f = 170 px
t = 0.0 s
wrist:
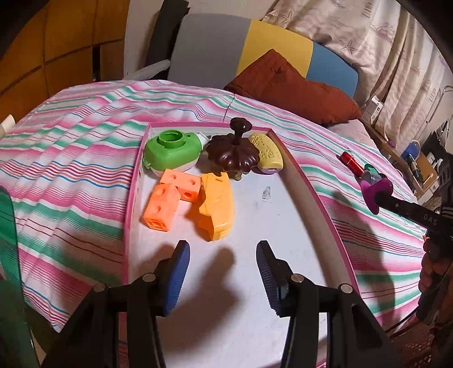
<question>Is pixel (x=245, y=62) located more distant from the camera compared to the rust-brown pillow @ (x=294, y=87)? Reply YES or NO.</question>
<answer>YES.</answer>
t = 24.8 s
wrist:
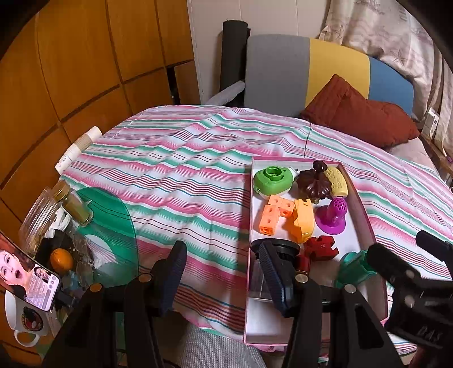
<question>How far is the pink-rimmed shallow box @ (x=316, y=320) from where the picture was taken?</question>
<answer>About 1.9 inches.</answer>
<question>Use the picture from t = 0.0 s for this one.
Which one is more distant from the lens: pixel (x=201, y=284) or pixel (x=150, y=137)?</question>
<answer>Pixel (x=150, y=137), it's more distant.</answer>
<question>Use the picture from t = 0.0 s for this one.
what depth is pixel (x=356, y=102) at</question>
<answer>Pixel (x=356, y=102) sits about 35.1 inches away.</answer>
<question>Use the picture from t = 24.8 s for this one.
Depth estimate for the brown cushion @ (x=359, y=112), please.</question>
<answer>Approximately 16.4 inches.</answer>
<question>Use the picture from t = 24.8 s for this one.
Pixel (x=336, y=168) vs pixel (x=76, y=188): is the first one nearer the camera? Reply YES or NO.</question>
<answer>YES.</answer>
